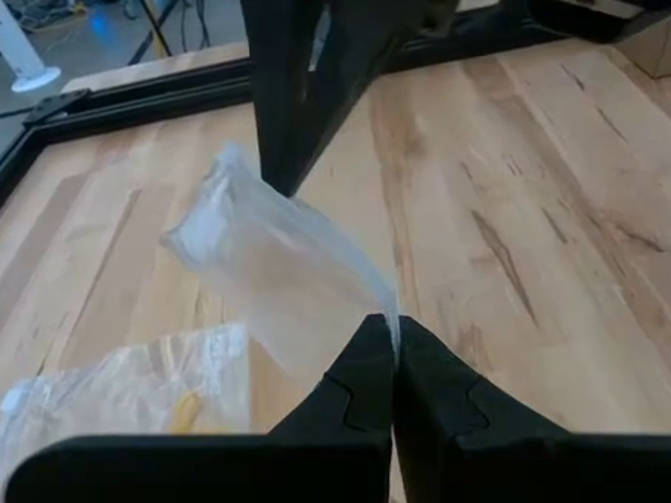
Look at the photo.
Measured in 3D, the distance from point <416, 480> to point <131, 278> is 12.4 in.
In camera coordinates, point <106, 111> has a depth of 20.9 in.
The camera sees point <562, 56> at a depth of 17.6 in.
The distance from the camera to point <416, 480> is 3.0 in.
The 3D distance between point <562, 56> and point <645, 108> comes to 4.4 in.
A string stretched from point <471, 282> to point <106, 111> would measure 17.7 in.
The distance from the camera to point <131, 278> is 13.7 in.
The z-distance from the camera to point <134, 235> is 15.1 in.
